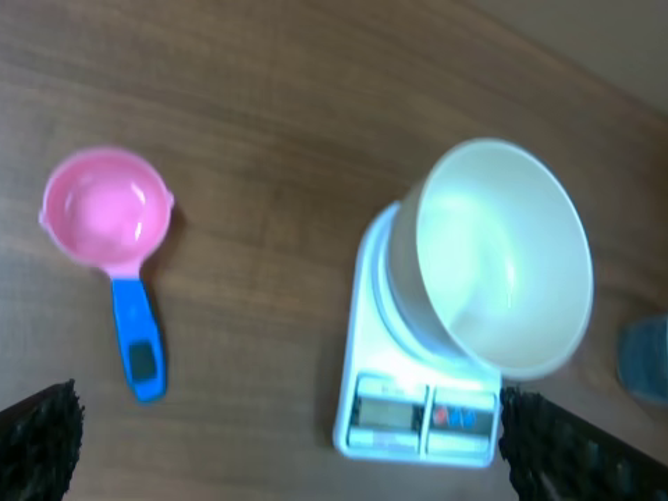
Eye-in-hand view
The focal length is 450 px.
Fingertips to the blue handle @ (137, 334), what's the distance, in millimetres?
221
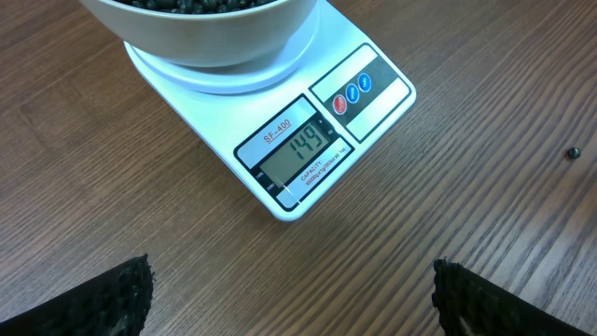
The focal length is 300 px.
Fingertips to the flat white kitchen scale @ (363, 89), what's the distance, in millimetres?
172
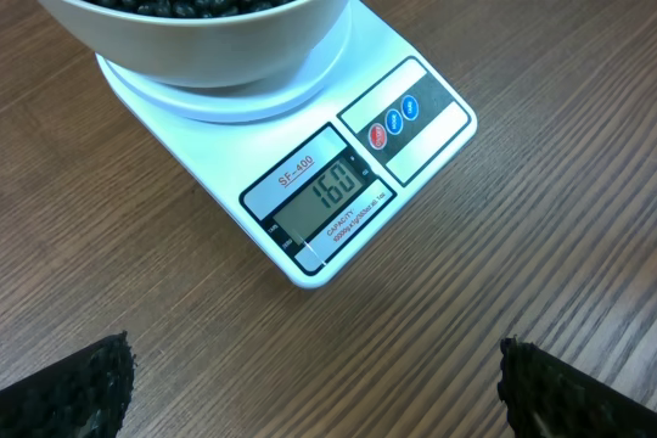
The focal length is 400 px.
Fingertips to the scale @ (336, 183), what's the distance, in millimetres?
129
